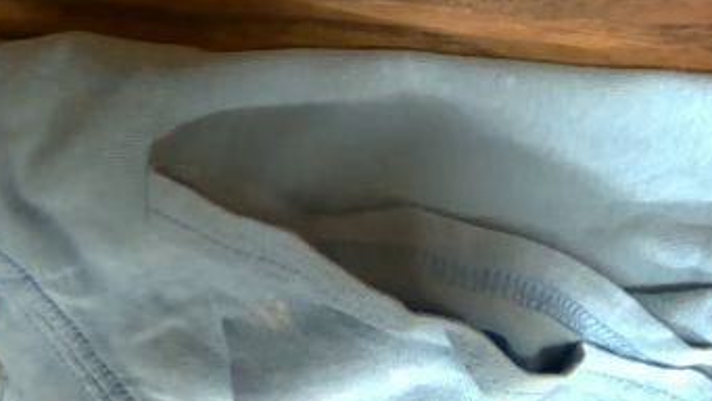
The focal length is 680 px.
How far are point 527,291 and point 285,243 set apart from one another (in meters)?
0.066

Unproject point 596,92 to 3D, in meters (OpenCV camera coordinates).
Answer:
(0.056, -0.025, 0.168)

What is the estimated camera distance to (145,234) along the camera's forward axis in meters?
0.150

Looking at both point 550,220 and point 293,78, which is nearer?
point 293,78

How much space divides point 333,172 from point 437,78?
0.034 meters

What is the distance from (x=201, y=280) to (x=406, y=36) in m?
0.075

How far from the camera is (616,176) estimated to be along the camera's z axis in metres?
0.178

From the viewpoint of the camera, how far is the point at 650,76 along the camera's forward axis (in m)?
0.168

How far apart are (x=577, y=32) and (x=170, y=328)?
4.73 inches

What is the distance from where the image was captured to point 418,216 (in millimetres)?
176

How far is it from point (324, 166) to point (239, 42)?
0.036 meters

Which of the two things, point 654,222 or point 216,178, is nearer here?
point 216,178

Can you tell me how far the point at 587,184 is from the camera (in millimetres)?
179

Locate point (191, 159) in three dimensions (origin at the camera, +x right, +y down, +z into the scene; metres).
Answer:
(-0.039, -0.010, 0.157)

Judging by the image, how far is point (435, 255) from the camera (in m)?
0.178

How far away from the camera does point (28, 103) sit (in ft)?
0.464

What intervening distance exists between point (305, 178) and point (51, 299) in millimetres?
70

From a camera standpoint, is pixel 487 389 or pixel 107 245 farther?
pixel 487 389

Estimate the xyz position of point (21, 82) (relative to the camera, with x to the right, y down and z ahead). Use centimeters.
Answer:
(-7.3, -2.6, 14.0)

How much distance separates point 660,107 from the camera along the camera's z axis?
0.560 ft

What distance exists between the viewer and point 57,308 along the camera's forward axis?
0.162m
